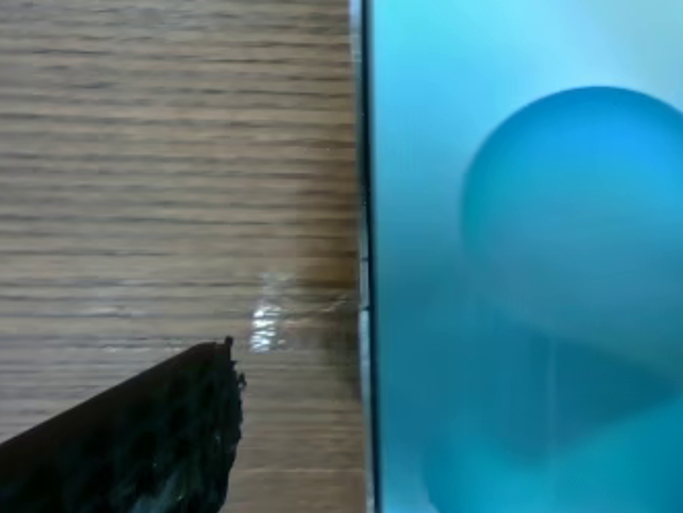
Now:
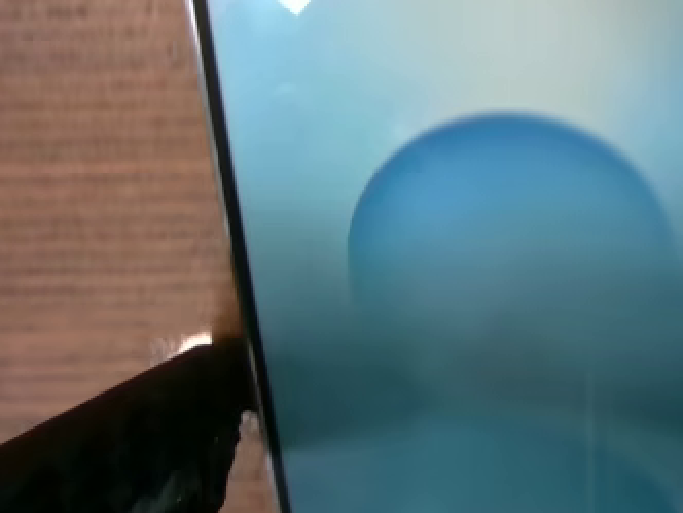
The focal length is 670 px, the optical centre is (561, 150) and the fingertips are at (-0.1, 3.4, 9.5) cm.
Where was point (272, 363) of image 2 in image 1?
[382, 289]
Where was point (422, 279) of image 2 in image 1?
[520, 222]
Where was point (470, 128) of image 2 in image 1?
[576, 98]
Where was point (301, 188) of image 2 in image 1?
[425, 141]
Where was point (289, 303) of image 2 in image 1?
[406, 237]
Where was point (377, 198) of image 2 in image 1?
[490, 153]
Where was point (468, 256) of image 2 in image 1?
[560, 205]
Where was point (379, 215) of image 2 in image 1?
[491, 167]
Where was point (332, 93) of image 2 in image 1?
[466, 64]
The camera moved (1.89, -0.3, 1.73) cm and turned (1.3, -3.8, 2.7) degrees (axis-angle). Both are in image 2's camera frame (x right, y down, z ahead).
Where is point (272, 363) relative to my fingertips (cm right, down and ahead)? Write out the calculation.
In image 1: (382, 289)
Lens distortion: small
With the camera's turn undone = (382, 289) rotated by (-1.3, 3.8, -2.7) degrees = (435, 310)
Parallax in x = 435 - 272 = 163 px
Pixels from centre = 435 - 561 = -126 px
Depth = (focal length * move right - pixels from centre * move ahead) / parallax = (670 * 1.89 - (-126) * 1.73) / 163 = (1266.3 - (-217.98)) / 163 = 1484.28 / 163 = 9.1 cm
Right of the camera = (x - centre x) * depth / focal length = (272 - 561) * 9.1 / 670 = -3.9 cm
Down from the camera = (y - centre y) * depth / focal length = (363 - 150) * 9.1 / 670 = 2.9 cm
From the fingertips = (right, down, depth) - fingertips = (-3.9, 2.9, 9.1) - (-0.1, 3.4, 9.5) = (-3.8, -0.5, -0.4) cm
Between the fingers? maybe
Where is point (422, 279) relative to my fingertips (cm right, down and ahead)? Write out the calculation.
In image 1: (520, 222)
Lens distortion: small
With the camera's turn undone = (520, 222) rotated by (-1.3, 3.8, -2.7) degrees = (568, 238)
Parallax in x = 568 - 422 = 146 px
Pixels from centre = 568 - 561 = 7 px
Depth = (focal length * move right - pixels from centre * move ahead) / parallax = (670 * 1.89 - 7 * 1.73) / 146 = (1266.3 - 12.11) / 146 = 1254.19 / 146 = 8.6 cm
Right of the camera = (x - centre x) * depth / focal length = (422 - 561) * 8.6 / 670 = -1.8 cm
Down from the camera = (y - centre y) * depth / focal length = (279 - 150) * 8.6 / 670 = 1.7 cm
From the fingertips = (right, down, depth) - fingertips = (-1.8, 1.7, 8.6) - (-0.1, 3.4, 9.5) = (-1.7, -1.7, -0.9) cm
Between the fingers? no
